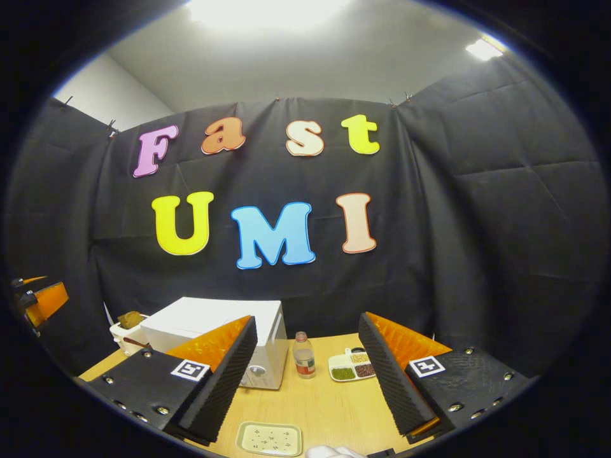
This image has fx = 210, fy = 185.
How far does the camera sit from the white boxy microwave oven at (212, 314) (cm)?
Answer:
About 52.2 centimeters
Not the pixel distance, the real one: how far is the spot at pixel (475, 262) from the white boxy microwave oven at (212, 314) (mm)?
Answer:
About 902 millimeters
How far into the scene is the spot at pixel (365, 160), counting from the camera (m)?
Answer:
About 0.896 meters
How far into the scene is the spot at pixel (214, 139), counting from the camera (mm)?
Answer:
About 813 millimeters
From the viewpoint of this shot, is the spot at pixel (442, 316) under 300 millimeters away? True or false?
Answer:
False
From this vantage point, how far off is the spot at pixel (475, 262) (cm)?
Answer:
About 52.3 centimeters
